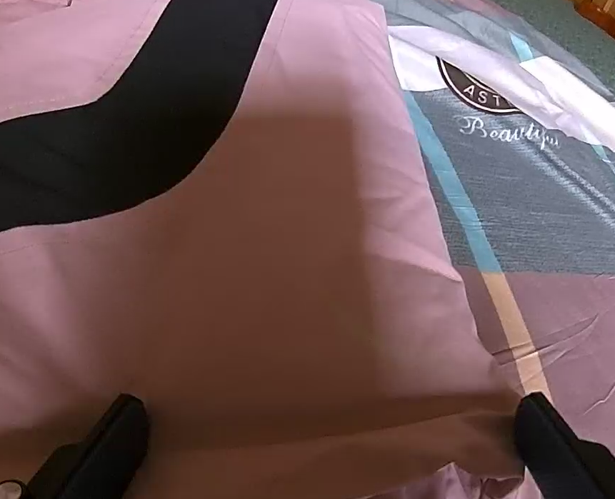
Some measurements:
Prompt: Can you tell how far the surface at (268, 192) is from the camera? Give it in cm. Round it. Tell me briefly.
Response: From the lens, the surface at (268, 192) is about 13 centimetres away.

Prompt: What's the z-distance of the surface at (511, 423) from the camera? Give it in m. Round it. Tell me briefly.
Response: From where the picture was taken, the surface at (511, 423) is about 0.10 metres away.

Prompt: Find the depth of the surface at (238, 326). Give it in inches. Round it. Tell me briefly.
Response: Looking through the camera, the surface at (238, 326) is about 4 inches away.

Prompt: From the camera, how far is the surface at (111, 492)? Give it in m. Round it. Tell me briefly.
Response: Seen from the camera, the surface at (111, 492) lies at a depth of 0.08 metres.

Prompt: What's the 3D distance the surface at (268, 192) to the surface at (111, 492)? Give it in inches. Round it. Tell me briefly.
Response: The distance separating the surface at (268, 192) and the surface at (111, 492) is roughly 4 inches.

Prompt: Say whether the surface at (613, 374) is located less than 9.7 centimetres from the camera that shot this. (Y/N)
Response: N

